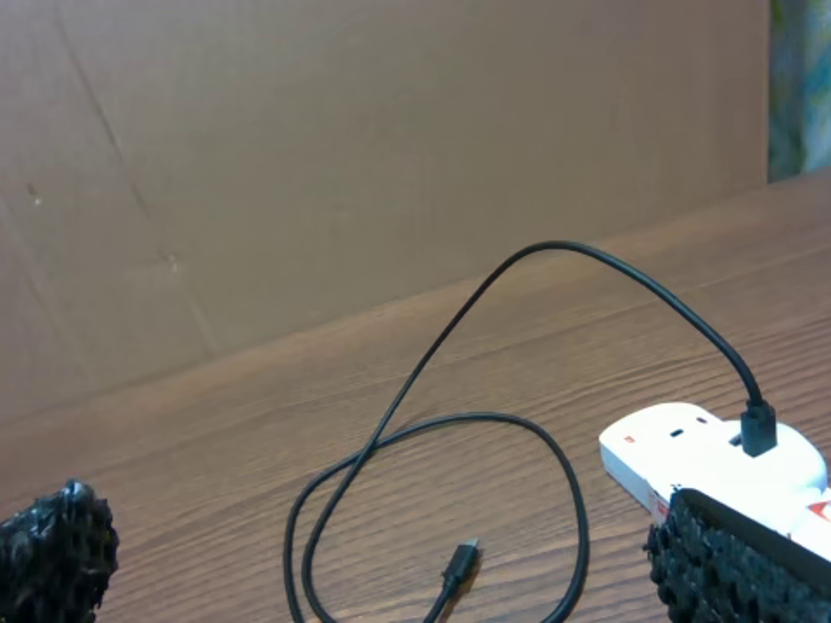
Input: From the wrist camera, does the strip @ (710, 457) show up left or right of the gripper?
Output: Right
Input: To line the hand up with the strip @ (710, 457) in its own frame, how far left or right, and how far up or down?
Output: 14.4 centimetres to the right; 9.6 centimetres down
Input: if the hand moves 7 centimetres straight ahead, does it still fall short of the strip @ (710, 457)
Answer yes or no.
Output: Yes
